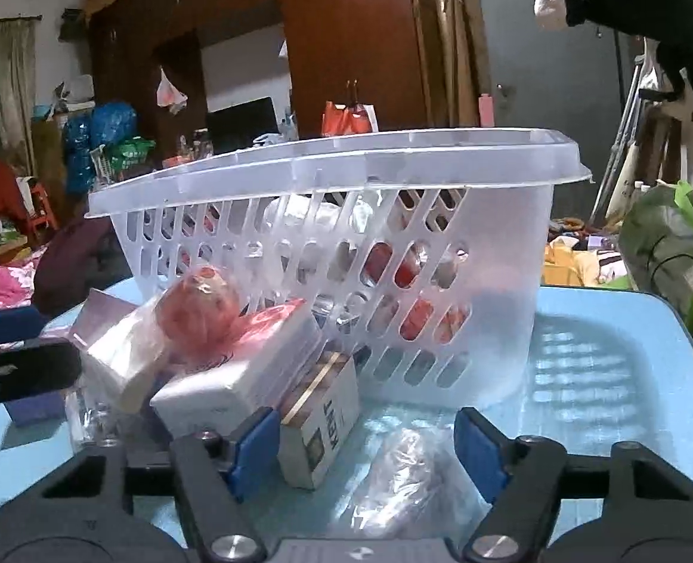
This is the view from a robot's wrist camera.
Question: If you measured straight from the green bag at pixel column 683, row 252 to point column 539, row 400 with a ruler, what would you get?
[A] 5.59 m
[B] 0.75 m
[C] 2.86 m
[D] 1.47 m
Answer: [B]

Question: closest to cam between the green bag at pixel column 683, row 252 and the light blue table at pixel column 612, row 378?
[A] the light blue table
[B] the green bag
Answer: [A]

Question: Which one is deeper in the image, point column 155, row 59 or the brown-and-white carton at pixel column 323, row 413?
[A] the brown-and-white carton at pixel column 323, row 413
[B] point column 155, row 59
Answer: [B]

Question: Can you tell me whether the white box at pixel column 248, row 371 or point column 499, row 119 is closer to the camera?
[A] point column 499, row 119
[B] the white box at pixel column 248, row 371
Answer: [B]

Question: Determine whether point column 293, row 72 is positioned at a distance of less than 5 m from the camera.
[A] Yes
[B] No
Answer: [A]

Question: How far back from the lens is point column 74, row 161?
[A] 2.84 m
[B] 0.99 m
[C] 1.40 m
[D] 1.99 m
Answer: [A]

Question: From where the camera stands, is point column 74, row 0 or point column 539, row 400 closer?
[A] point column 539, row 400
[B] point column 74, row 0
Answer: [A]

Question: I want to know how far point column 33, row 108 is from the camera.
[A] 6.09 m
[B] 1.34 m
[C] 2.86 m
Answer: [C]

